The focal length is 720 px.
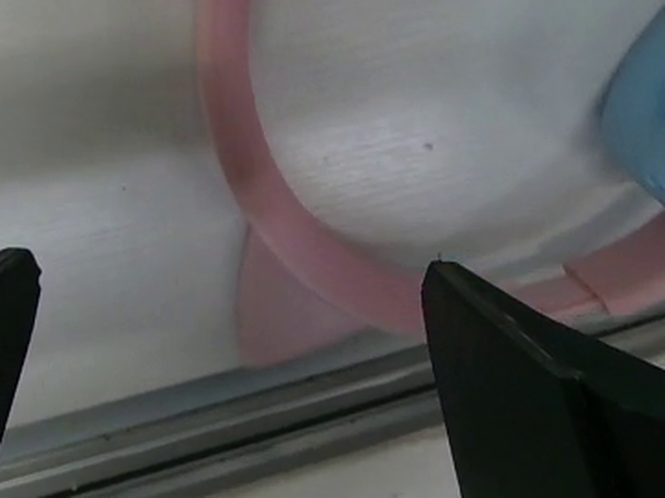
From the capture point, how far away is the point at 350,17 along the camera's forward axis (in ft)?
0.658

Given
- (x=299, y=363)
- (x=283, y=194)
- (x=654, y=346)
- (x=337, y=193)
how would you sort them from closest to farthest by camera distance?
1. (x=283, y=194)
2. (x=337, y=193)
3. (x=299, y=363)
4. (x=654, y=346)

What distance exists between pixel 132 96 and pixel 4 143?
0.118ft

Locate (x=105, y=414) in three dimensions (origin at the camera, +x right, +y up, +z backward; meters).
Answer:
(-0.071, -0.052, -0.223)

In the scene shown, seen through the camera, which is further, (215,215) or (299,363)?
(299,363)

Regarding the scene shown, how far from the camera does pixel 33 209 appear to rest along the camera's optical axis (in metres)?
0.189

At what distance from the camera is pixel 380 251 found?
236mm

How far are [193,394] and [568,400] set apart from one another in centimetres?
16.3

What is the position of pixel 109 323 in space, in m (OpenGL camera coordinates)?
(-0.067, -0.022, -0.211)

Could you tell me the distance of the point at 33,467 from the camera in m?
0.222

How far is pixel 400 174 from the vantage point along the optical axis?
0.227 metres

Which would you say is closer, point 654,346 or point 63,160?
point 63,160

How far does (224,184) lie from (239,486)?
0.356ft

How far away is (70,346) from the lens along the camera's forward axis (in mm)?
209

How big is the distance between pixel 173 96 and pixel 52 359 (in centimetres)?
8.7

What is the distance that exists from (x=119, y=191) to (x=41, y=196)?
0.070 feet

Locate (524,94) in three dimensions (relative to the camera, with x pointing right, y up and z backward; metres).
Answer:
(0.060, 0.049, -0.232)

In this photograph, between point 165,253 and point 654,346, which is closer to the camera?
point 165,253

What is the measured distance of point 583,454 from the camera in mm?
85

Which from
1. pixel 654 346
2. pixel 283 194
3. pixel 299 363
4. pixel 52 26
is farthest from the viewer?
pixel 654 346

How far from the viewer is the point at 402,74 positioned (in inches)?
8.40

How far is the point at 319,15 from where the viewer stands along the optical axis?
0.647 feet

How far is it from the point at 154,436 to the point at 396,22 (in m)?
0.150
